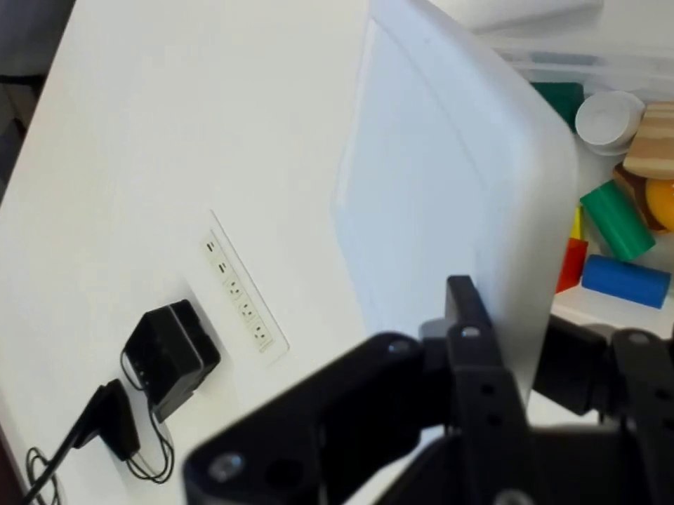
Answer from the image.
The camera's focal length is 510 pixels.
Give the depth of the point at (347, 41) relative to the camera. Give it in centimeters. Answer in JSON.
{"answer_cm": 55.9}
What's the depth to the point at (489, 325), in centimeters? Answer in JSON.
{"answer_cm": 13.3}
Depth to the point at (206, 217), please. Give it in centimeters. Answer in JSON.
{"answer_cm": 79.0}
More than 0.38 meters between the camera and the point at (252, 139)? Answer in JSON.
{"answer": true}
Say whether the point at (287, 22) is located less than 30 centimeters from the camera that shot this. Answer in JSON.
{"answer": false}
